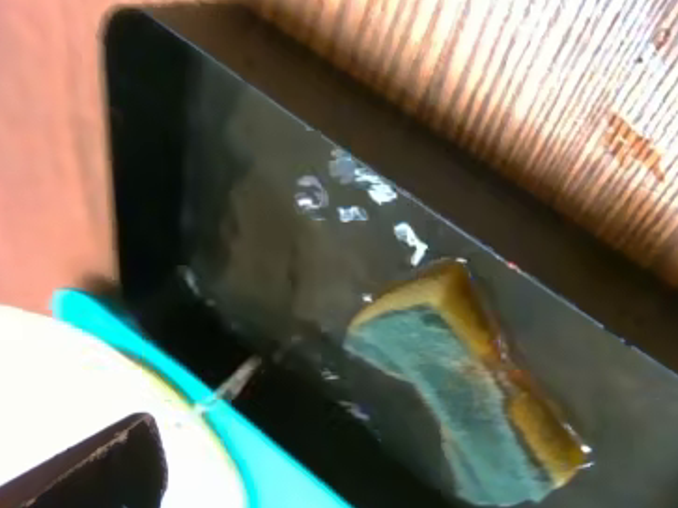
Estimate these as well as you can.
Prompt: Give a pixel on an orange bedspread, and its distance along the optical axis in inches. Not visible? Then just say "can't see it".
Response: can't see it

Prompt: If I'm looking through this camera, how far away is the yellow-and-green sponge at [460, 387]? A rough figure will do. Not visible? Then just say "can't see it".
Response: 9 in.

Prompt: What's the depth of the spot at [312, 71] in this frame? A rough figure will do.
Response: 8 in.

